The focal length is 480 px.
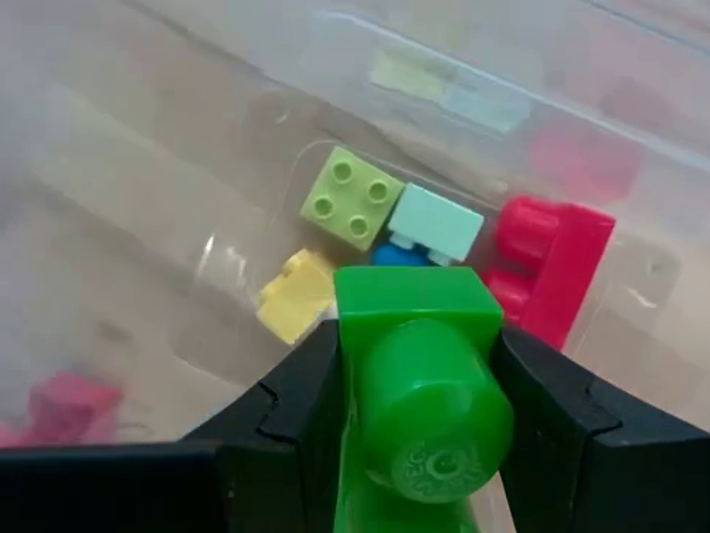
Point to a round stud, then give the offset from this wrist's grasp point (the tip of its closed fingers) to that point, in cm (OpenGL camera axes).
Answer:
[420,422], offset (-0.5, -0.7, 3.1)

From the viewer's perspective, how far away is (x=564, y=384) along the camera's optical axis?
7.2 centimetres

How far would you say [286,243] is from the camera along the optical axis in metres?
0.225

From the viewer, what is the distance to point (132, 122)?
22.2cm

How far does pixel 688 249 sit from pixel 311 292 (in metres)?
0.168

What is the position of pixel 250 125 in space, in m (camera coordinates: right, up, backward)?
(-0.047, 0.063, -0.218)

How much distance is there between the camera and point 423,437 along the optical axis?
77mm

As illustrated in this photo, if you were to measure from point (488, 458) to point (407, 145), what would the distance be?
6.21 inches

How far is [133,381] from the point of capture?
0.795 ft

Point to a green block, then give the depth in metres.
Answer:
(413, 393), 0.078 metres

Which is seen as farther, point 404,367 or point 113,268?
point 113,268

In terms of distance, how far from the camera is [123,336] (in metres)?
0.239

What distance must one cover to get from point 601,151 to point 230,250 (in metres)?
0.173

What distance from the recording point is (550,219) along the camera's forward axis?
184 mm

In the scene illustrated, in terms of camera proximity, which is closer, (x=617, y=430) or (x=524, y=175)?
(x=617, y=430)

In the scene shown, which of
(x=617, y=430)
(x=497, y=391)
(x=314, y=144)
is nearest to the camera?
(x=617, y=430)

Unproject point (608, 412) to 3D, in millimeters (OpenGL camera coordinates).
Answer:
(34, -20, -63)

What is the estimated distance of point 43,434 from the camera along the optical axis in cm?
22.8

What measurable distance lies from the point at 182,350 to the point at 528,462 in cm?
19.5
